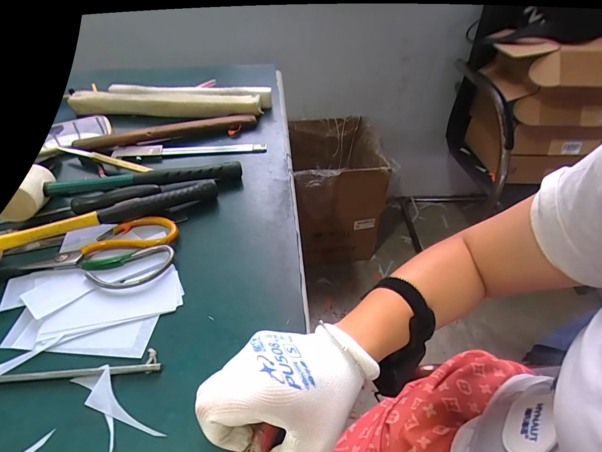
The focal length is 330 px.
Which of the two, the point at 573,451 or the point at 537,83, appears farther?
the point at 537,83

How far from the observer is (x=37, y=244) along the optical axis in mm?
375

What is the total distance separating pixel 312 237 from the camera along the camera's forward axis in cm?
117.9

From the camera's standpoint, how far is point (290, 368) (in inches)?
8.73

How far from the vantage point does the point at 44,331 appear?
0.299 m

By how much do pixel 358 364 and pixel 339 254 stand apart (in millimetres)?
1060

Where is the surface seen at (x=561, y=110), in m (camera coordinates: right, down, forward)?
(0.701, -0.310, 0.875)

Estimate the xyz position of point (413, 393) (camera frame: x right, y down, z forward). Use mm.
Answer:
(142, 212, 412)

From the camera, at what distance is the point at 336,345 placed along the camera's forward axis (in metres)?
0.248

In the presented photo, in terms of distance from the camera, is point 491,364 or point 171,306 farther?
point 491,364

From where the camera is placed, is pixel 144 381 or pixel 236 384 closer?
pixel 236 384

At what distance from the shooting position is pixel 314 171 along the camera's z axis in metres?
0.996

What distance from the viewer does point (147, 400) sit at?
26.3 cm

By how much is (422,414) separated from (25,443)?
373mm

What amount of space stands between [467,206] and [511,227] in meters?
1.505

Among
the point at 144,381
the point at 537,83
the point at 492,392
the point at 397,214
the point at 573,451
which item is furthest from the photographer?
the point at 397,214

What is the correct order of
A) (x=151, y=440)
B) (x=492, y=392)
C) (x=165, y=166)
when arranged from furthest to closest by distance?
(x=165, y=166) > (x=492, y=392) > (x=151, y=440)

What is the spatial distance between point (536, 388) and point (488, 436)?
7.0 cm

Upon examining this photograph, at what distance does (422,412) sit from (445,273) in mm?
175

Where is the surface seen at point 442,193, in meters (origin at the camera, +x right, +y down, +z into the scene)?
(0.707, -0.164, 1.619)

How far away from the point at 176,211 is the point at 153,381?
20.8 cm

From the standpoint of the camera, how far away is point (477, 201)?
1.680 meters

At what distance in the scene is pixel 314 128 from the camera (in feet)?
4.092
